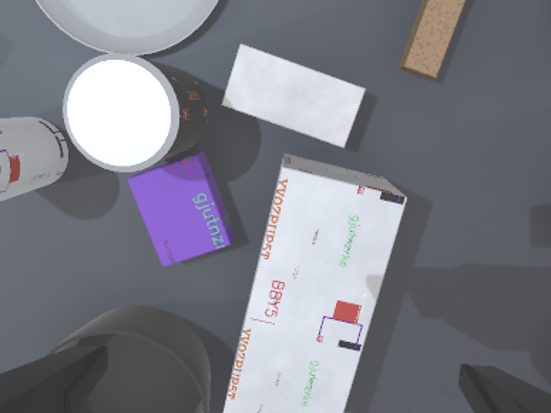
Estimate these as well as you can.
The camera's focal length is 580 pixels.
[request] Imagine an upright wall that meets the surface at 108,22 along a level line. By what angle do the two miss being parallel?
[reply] 90 degrees
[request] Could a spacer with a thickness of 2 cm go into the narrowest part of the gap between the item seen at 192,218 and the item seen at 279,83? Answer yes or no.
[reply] Yes
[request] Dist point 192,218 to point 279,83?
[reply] 12 cm
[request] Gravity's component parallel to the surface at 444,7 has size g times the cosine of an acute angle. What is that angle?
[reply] 90 degrees
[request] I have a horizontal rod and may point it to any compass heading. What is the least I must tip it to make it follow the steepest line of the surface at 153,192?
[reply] 0 degrees
